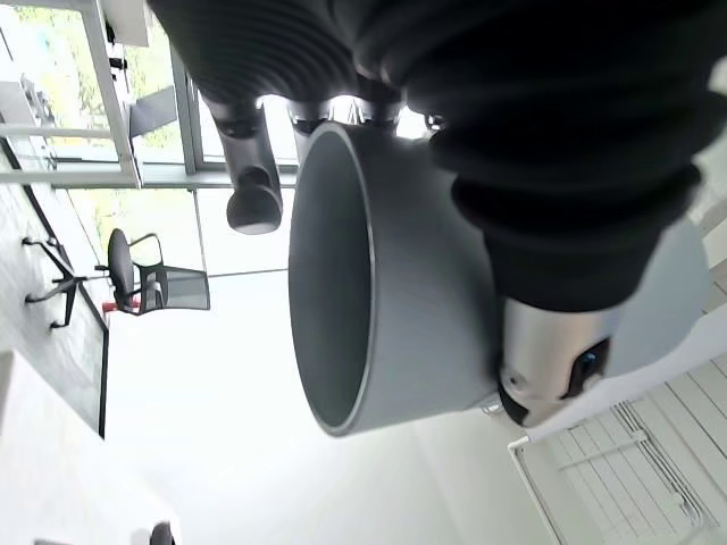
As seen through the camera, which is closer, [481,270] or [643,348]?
[481,270]

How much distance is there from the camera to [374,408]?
8.2 centimetres

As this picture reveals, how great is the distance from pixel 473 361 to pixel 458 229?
3.1cm

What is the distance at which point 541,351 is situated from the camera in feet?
0.237

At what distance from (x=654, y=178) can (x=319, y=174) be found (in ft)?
0.318

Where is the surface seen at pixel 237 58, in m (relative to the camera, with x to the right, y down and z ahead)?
(-0.025, -0.045, 0.068)

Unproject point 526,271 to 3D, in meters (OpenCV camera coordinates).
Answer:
(0.027, -0.004, 0.061)

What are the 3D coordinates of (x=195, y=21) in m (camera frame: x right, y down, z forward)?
(-0.030, -0.048, 0.062)

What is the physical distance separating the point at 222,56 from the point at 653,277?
4.81 inches

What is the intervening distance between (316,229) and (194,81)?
7.0cm

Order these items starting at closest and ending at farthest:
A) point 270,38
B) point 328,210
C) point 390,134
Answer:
point 270,38
point 390,134
point 328,210

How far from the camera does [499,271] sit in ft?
0.221

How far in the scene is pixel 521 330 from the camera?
0.072 meters

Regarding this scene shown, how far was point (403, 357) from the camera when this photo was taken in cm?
7.8

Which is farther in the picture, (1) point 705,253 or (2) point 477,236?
(1) point 705,253

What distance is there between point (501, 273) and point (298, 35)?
56mm

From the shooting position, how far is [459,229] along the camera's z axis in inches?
3.19

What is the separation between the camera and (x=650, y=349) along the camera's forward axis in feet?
0.378

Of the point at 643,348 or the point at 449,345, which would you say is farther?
the point at 643,348

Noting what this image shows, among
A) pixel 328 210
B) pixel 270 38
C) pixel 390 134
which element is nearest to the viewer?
pixel 270 38

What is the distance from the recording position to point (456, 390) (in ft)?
0.282

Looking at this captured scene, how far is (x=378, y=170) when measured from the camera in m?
0.080

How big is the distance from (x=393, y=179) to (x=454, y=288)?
0.028 meters
